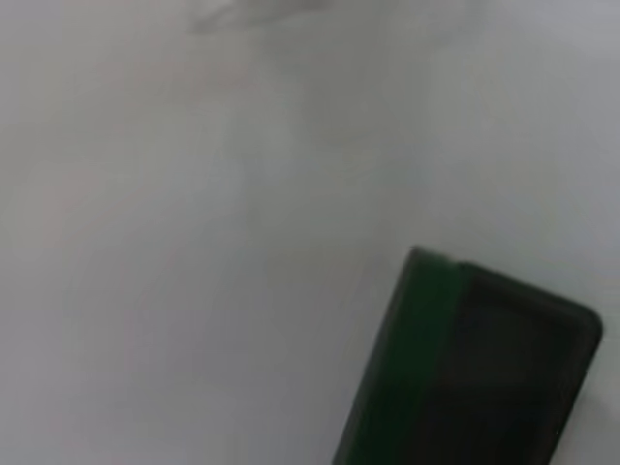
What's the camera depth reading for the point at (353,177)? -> 28.6 cm
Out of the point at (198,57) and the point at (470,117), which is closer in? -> the point at (470,117)
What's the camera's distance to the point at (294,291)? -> 29.5 cm
